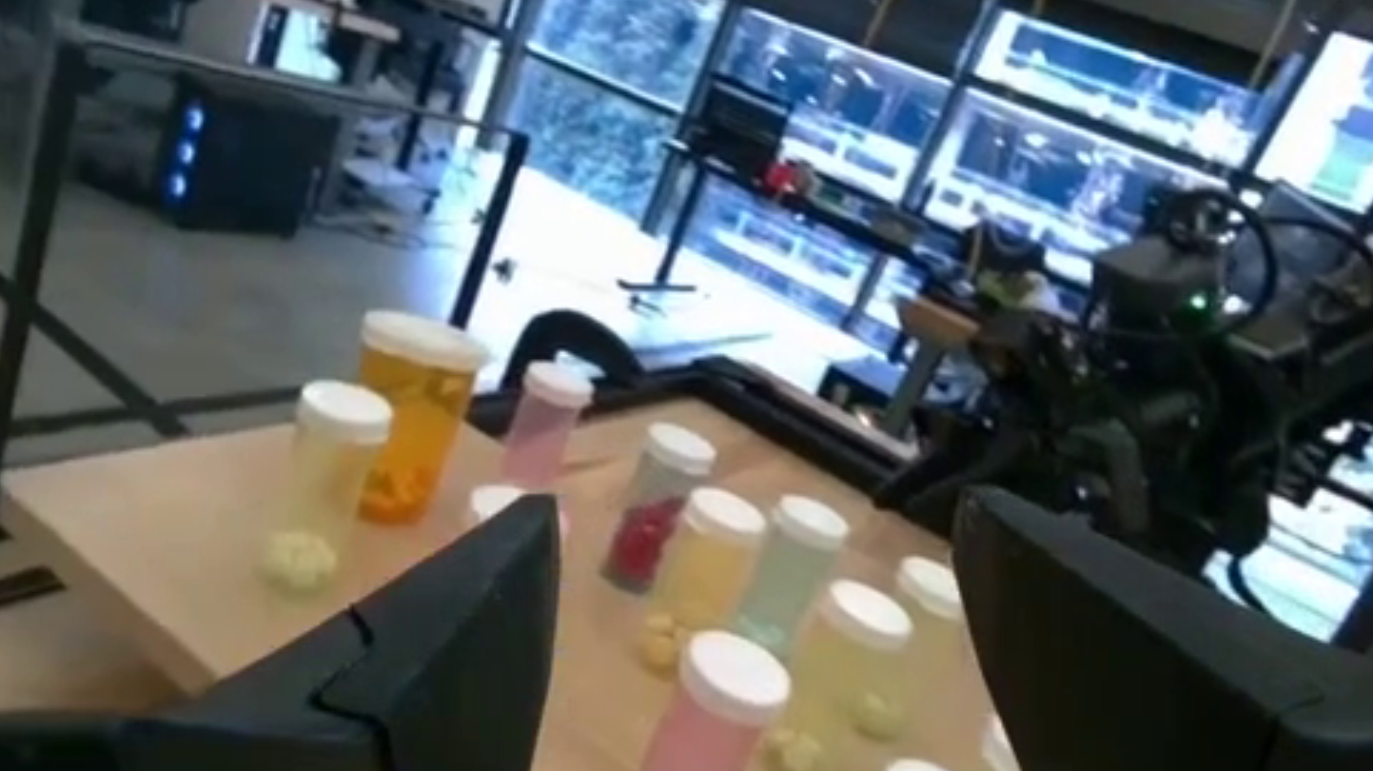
Question: Which is the more distant of the white cap @ (735, 678) and the small pink bottle @ (558, 392)?
A: the white cap
B: the small pink bottle
Answer: B

Question: What's the as-the-crow-flies distance from the white cap @ (735, 678) to the small pink bottle @ (558, 392)?
A: 81 millimeters
B: 116 millimeters
C: 167 millimeters
D: 241 millimeters
Answer: C

Question: The white cap @ (735, 678) width?
A: 14 millimeters
B: 27 millimeters
Answer: B

